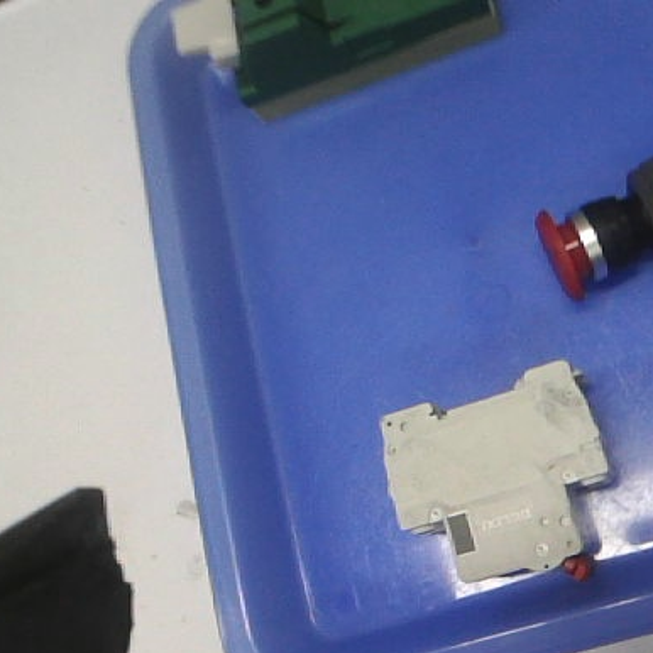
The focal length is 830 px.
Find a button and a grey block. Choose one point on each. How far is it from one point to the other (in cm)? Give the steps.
Button: at (650, 219), depth ≈ 29.7 cm
Grey block: at (498, 476), depth ≈ 28.5 cm
Gap in the image plane ≈ 10.6 cm
Depth gap = 29.7 − 28.5 = 1.2 cm
Total distance = √(gap in the image plane² + depth gap²) = √(10.6² + 1.2²) = 10.7 cm
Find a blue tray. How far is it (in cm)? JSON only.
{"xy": [322, 305], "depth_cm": 35.9}
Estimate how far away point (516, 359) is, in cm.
32.9
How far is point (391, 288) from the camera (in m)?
0.352
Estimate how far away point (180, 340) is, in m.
0.343
